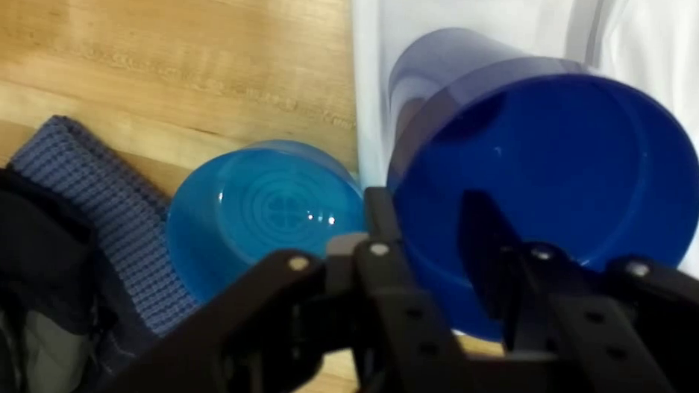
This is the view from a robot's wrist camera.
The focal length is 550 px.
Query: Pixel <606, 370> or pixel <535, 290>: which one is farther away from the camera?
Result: Pixel <535, 290>
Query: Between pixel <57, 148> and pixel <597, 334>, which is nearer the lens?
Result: Pixel <597, 334>
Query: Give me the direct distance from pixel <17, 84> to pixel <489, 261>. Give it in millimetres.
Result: 305 mm
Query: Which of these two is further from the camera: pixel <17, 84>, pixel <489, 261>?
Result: Pixel <17, 84>
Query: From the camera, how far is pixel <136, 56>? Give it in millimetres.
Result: 306 mm
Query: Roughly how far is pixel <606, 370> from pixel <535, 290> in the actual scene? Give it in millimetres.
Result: 31 mm
